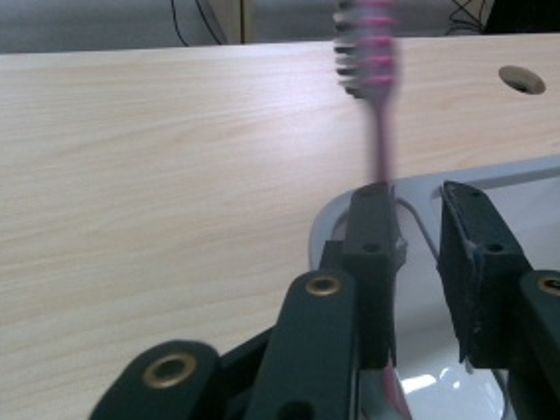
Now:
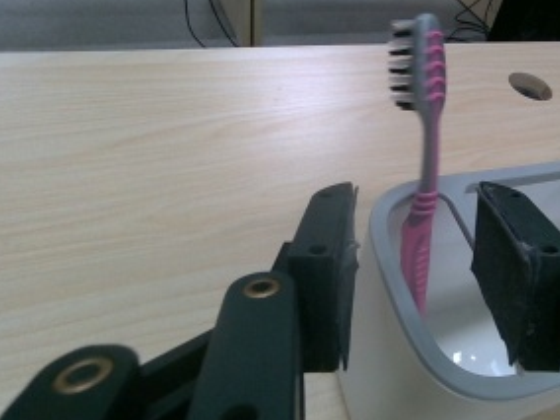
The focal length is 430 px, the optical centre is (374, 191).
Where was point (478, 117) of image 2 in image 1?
[465, 113]
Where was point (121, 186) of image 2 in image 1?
[67, 197]
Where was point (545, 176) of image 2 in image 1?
[532, 174]
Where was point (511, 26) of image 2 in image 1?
[506, 22]
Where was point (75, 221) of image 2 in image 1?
[12, 239]
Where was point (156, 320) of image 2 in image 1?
[96, 349]
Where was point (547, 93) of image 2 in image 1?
[540, 87]
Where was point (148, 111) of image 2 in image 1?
[105, 115]
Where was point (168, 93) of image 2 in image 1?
[128, 96]
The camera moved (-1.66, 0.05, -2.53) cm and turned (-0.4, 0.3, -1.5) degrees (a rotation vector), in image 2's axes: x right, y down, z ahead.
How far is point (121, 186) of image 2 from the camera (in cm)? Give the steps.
Same point in image 1: (67, 197)
Lens distortion: small
Without the rotation = (67, 197) rotated by (0.4, -0.3, 1.5) degrees = (64, 186)
Parallax in x = 64 − 121 = -57 px
Pixels from centre = 64 − 374 = -310 px
Depth = (focal length × move right − pixels from centre × move ahead) ÷ parallax = (430 × (-1.66) − (-310) × (-2.53)) ÷ (-57) = (-713.8 − 784.3) ÷ (-57) = -1498.1 ÷ (-57) = 26.3 cm
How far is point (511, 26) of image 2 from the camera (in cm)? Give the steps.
Same point in image 1: (506, 22)
Lens distortion: small
Without the rotation = (506, 22) rotated by (0.4, -0.3, 1.5) degrees = (508, 22)
Parallax in y = 22 − 26 = -4 px, too small to triangulate
Depth by eye ≈ 147.4 cm
